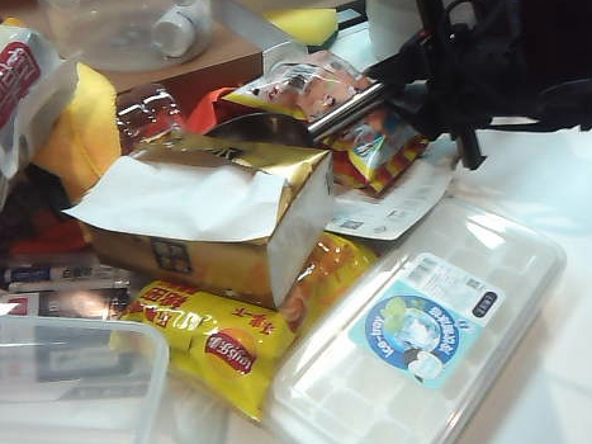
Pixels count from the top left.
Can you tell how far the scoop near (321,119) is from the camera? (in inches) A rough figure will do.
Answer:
20 in
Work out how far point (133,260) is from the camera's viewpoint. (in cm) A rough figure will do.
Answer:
38 cm
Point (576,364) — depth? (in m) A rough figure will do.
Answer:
0.39 m
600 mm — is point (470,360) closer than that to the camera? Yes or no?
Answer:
yes
